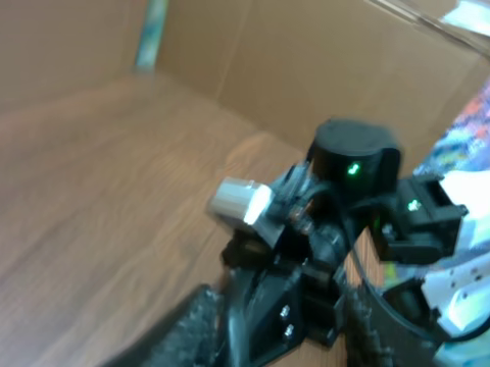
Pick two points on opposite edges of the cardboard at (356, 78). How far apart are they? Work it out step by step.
Physical size ≈ 82.0 cm
Endpoints: (164, 32), (465, 104)
Size in pixels = sqrt((465 - 164)^2 + (104 - 32)^2) = 309 px
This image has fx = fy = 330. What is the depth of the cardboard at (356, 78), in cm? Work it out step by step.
Distance from the camera = focal length * physical size / size in pixels = 330 * 82.0 / 309 = 87.6 cm
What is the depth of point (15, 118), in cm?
60.0
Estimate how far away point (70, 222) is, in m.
0.49
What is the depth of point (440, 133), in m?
0.86
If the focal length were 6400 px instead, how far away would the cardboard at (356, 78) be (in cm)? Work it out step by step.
Distance from the camera = focal length * physical size / size in pixels = 6400 * 82.0 / 309 = 1698.4 cm
